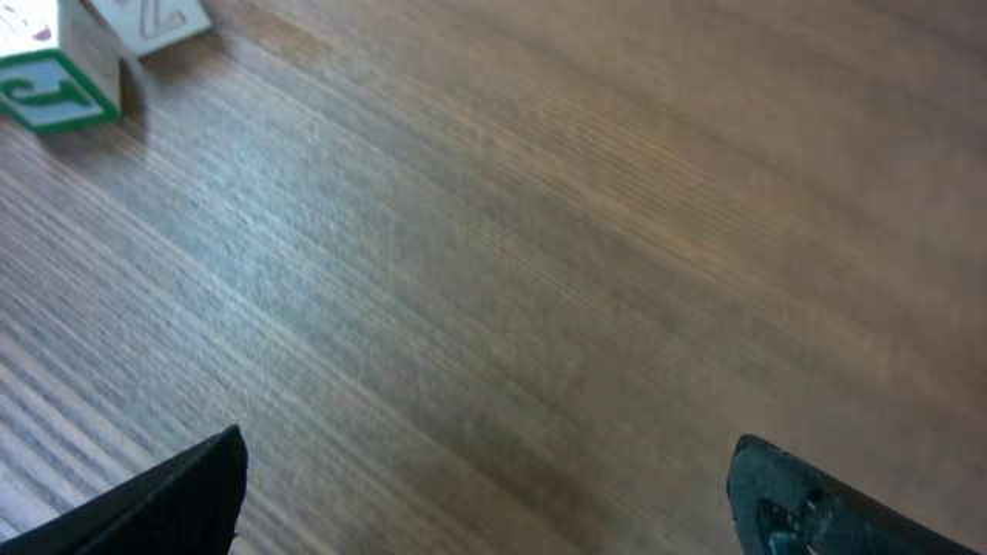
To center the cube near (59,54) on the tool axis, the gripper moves 12.8 centimeters left and 7.0 centimeters up.
